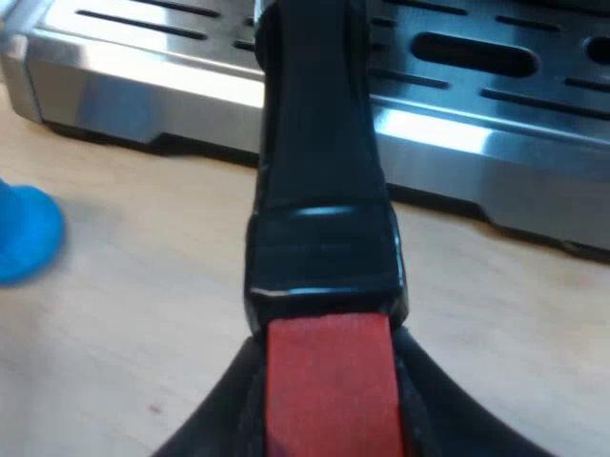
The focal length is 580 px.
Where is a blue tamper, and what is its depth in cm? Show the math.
Location: (24, 233)
Edge pixels: (32, 187), (32, 276)
Size in the image = 276 − 187 = 89 px
Real size ≈ 4.2 cm
Depth = focal length × real size / size in the image = 580 × 4.2 / 89 = 27.4 cm
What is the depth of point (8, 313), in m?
0.26
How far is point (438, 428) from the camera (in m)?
0.07
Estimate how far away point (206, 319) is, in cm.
25.5
